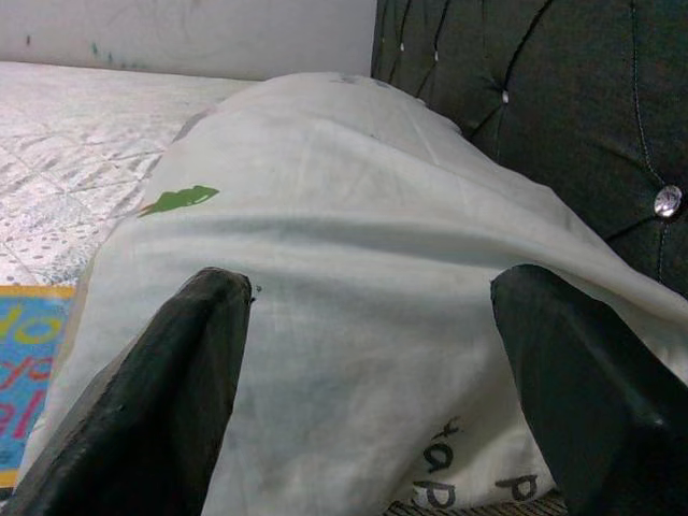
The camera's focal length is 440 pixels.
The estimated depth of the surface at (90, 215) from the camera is 535 millimetres.
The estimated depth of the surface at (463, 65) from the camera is 573 millimetres.
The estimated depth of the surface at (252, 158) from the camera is 296 millimetres.
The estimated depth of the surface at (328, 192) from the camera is 253 millimetres.
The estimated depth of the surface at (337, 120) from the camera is 327 millimetres.
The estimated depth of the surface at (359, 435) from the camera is 218 millimetres.
